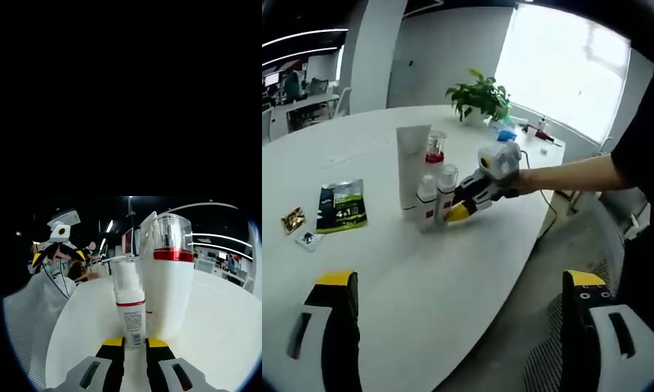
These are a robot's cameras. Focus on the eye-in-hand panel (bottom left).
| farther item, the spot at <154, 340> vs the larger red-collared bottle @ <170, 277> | The spot at <154, 340>. |
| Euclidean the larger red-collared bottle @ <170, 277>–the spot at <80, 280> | 1726 millimeters. |
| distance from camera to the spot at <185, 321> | 158 millimeters. |
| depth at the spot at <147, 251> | 100 millimeters. |
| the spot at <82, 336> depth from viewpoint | 134 millimeters. |
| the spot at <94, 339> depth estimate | 131 millimeters. |
